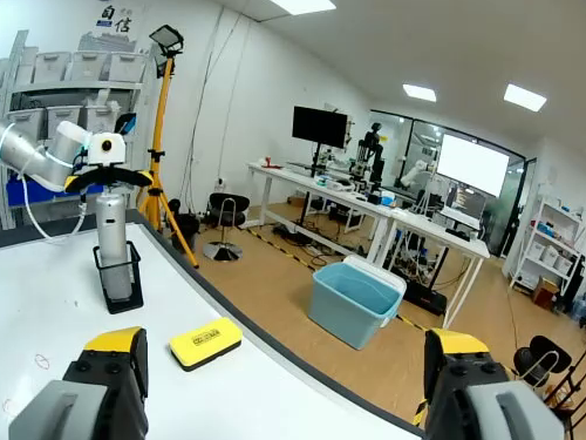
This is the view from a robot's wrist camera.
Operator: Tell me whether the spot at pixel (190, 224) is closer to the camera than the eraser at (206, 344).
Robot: No.
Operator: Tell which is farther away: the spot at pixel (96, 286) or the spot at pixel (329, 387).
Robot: The spot at pixel (96, 286).
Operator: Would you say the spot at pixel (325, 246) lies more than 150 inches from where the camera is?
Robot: No.
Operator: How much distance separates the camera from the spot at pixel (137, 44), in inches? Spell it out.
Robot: Sixty inches.
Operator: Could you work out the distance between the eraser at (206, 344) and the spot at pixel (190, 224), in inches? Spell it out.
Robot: Seventy-six inches.
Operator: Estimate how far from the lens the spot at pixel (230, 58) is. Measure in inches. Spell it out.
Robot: Ninety-six inches.
